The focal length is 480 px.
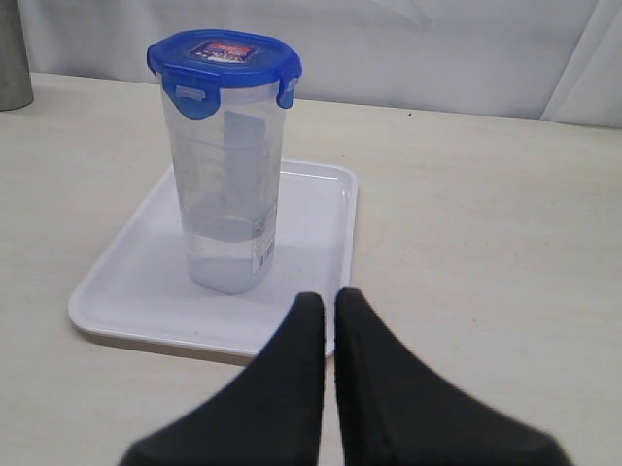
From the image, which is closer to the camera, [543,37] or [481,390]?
[481,390]

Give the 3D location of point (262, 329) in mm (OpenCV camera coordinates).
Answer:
(-35, 86, 353)

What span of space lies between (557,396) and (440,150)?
35.8cm

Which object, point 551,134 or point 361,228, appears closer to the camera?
point 361,228

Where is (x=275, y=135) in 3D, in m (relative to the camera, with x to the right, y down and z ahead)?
(-0.022, -0.050, 0.303)

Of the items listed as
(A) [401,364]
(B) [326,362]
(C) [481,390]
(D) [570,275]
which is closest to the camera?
(A) [401,364]

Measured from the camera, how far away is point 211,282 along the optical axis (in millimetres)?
381

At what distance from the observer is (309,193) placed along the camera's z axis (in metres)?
0.51

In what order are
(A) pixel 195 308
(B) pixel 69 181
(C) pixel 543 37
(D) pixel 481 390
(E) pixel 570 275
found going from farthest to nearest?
(C) pixel 543 37, (B) pixel 69 181, (E) pixel 570 275, (A) pixel 195 308, (D) pixel 481 390

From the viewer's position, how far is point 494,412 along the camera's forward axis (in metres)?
0.06

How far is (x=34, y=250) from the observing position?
404 mm

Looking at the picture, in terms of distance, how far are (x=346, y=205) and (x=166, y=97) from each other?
0.26 m

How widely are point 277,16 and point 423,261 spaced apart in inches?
16.34

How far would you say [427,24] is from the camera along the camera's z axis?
25.76 inches

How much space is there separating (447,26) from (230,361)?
538 mm

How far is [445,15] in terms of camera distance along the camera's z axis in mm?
646

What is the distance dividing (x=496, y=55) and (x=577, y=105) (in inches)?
5.62

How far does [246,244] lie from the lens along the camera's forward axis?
351 mm

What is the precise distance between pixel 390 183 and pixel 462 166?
10.9 cm

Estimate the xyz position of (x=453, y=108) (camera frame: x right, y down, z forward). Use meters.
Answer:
(0.215, -0.159, 0.723)

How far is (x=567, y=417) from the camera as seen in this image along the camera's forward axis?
0.32m

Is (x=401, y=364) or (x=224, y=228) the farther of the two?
(x=224, y=228)

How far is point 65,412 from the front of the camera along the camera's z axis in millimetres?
290
